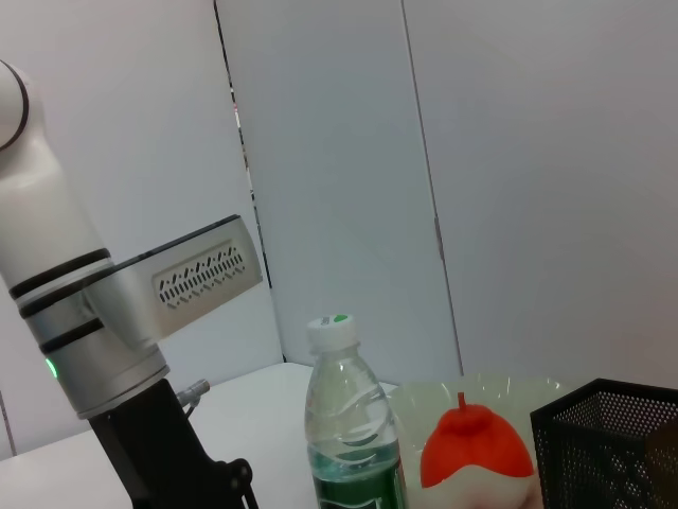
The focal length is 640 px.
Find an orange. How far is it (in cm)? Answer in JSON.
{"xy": [477, 444], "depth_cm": 48.6}
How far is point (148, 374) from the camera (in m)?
0.382
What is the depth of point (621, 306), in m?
0.552
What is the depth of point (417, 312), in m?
0.763
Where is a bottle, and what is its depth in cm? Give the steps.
Location: (343, 424)
Endpoints: (304, 421), (388, 408)
Span in pixels = √((388 - 304)² + (421 - 408)²) = 85 px
Real span ≈ 5.6 cm
Distance = focal length × real span / span in pixels = 640 × 5.6 / 85 = 42.2 cm
